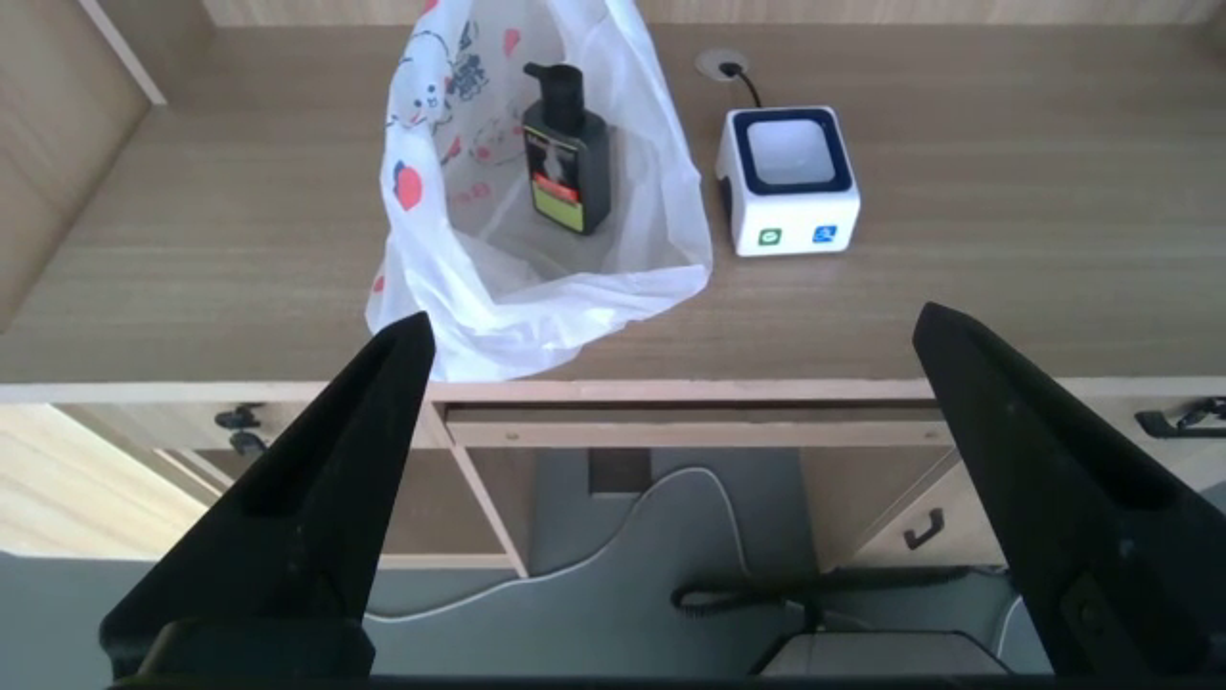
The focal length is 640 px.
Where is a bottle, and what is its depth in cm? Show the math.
Location: (564, 131)
Endpoints: (561, 65), (572, 228)
Size in the image = sqrt((572 - 561)^2 + (228 - 65)^2) = 163 px
Real size: about 13.0 cm
Distance = focal length * real size / size in the image = 640 * 13.0 / 163 = 51.0 cm
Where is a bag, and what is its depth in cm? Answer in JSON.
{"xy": [567, 280], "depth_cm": 40.6}
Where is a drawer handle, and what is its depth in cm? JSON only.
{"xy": [916, 539], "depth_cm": 81.5}
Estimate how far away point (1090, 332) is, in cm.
49.8
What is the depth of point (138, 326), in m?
0.498
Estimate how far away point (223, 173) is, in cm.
59.4
